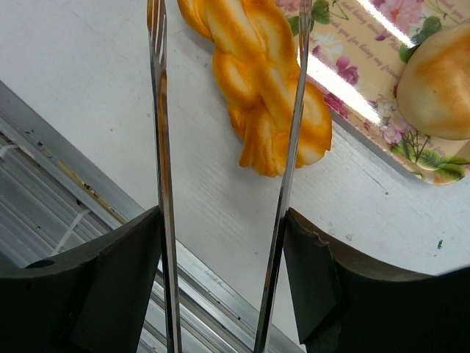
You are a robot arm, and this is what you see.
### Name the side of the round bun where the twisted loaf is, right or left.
left

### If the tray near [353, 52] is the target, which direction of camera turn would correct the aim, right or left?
right

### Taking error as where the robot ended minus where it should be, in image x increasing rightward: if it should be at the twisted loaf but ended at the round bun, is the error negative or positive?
positive

